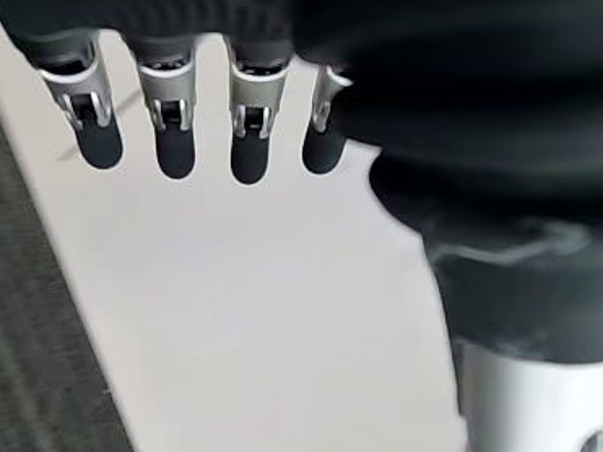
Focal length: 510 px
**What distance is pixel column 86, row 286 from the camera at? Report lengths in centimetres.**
56.0 cm

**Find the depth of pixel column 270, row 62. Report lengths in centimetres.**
12.9 cm

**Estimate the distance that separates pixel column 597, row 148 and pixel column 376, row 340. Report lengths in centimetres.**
27.1 cm

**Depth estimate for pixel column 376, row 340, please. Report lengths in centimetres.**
30.9 cm

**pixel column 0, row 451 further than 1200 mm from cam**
nope

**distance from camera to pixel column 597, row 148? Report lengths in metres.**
0.050 m

